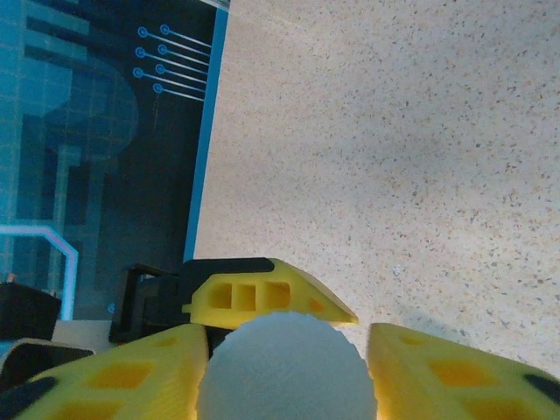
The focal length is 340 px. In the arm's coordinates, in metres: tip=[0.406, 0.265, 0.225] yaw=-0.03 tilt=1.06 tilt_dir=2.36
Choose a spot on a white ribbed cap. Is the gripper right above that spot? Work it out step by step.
White ribbed cap: at (289, 367)
Spot straight below the gripper: (548, 300)
Error right in the picture ≈ 0.012 m (measured in the arm's xy plane; from this camera angle, the point appears left of the landing spot)
Error up in the picture ≈ -0.004 m
Picture right, in the arm's axes = (cos(yaw), sin(yaw)) = (cos(-0.03), sin(-0.03)) = (1.000, -0.030)
Picture up, in the arm's axes = (-sin(yaw), cos(yaw)) = (0.030, 1.000)
Move = error right * picture right + error up * picture up = 0.012 * (1.000, -0.030) + (-0.004) * (0.030, 1.000) = (0.012, -0.004) m
Goal = tip + move = (0.406, 0.265) + (0.012, -0.004) = (0.418, 0.261) m
Length of the move = sqrt(0.012^2 + (-0.004)^2) = 0.013 m
Lined up (within 0.02 m)? 0.013 < 0.02, so yes
